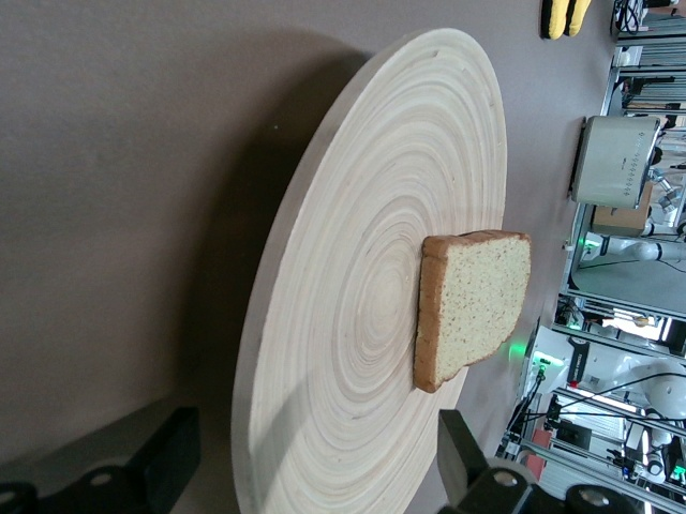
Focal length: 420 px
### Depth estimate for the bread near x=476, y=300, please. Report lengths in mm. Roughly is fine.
Approx. 323 millimetres.

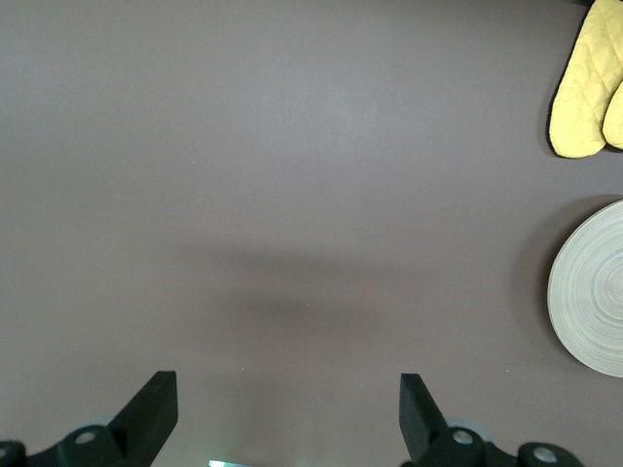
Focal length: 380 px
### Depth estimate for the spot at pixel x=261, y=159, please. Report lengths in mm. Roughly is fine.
Approx. 596 millimetres.

